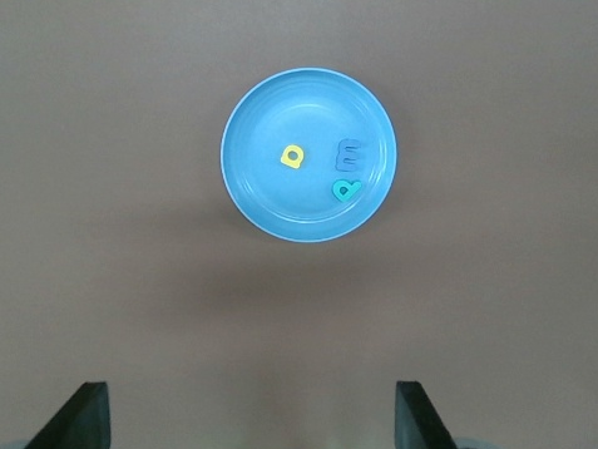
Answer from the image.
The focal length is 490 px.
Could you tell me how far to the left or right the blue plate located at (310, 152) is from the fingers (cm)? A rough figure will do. It's 4 cm to the right.
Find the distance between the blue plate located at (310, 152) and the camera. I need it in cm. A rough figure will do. Its depth is about 56 cm.
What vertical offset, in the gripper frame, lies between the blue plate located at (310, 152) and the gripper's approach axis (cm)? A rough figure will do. Roughly 9 cm up.
